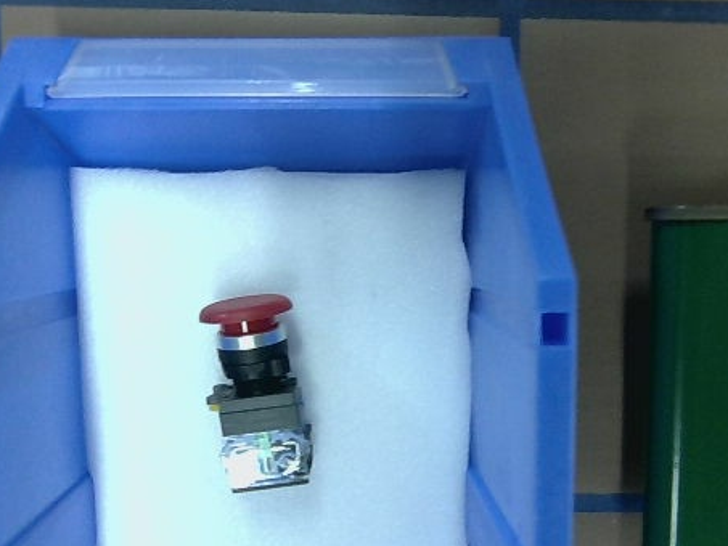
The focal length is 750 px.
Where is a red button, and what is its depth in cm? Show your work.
Pixel: (243, 315)
Edges: (201, 321), (286, 310)
Size in pixels = √((286 - 201)² + (321 - 310)²) = 86 px
Physical size ≈ 3.4 cm
Distance = focal length × physical size / size in pixels = 750 × 3.4 / 86 = 29.7 cm
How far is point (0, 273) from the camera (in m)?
0.262
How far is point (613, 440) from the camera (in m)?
0.369
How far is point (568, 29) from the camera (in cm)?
34.7
